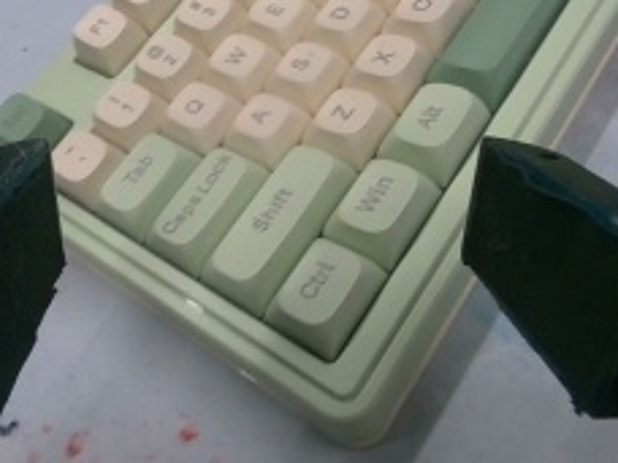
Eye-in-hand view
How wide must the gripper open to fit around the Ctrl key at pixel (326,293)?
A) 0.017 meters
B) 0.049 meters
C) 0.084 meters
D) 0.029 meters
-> A
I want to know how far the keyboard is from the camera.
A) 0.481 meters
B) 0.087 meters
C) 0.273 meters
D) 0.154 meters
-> D
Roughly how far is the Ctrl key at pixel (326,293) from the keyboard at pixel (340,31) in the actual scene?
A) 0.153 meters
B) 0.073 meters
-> B
